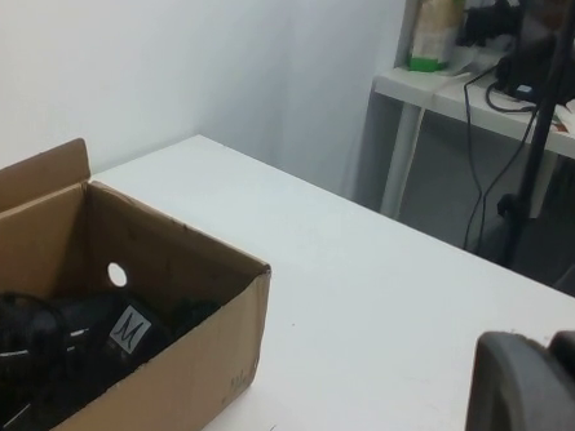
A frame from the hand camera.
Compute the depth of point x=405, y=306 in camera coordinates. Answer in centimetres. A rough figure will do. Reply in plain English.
That's 83 cm.
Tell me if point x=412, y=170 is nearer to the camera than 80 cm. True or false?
False
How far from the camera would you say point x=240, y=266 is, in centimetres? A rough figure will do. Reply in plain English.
The camera is 64 cm from point x=240, y=266.
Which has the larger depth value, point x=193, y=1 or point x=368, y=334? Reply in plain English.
I'd go with point x=193, y=1.
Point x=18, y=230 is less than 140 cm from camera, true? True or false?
True
